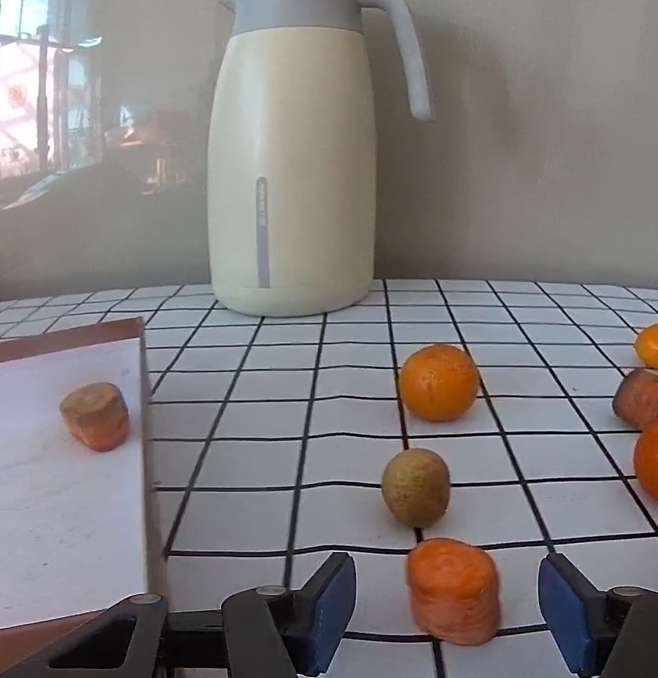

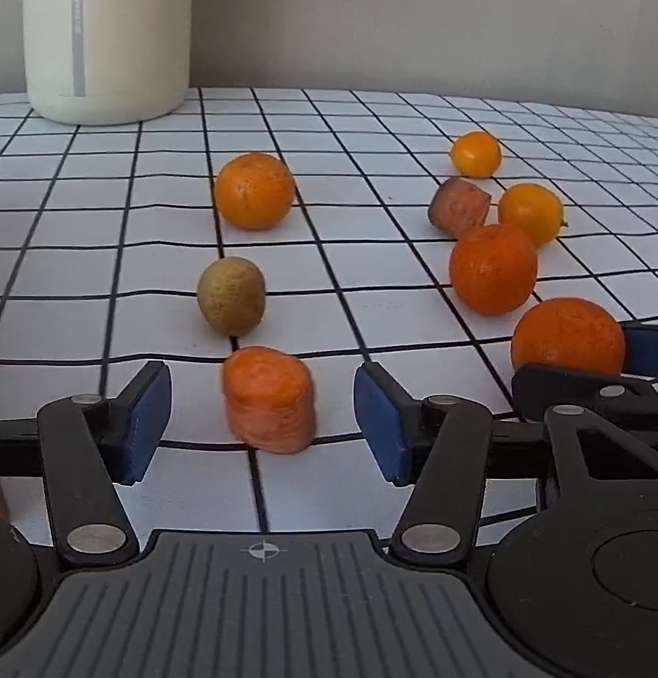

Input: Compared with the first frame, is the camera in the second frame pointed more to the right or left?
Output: right
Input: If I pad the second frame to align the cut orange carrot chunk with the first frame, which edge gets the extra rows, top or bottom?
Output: top
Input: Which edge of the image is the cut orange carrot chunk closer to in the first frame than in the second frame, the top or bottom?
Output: bottom
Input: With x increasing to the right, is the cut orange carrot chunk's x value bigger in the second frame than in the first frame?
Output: no
